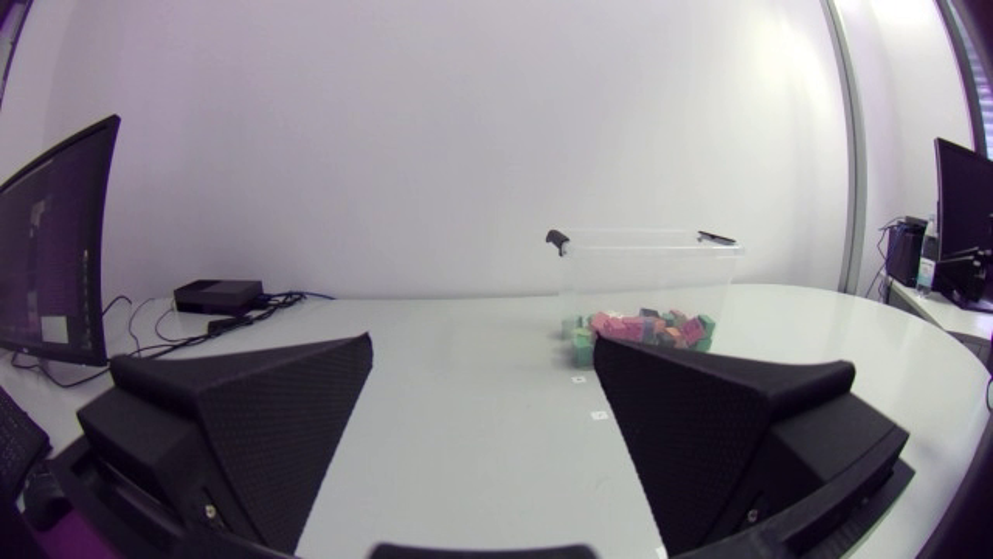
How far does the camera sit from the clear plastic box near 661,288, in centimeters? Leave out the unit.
42.5
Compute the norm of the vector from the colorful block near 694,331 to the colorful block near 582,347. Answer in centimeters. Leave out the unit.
17.7
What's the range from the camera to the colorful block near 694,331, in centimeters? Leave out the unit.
44.3
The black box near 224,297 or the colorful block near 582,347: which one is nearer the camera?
colorful block
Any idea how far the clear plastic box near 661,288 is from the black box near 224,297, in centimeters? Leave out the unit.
85.2
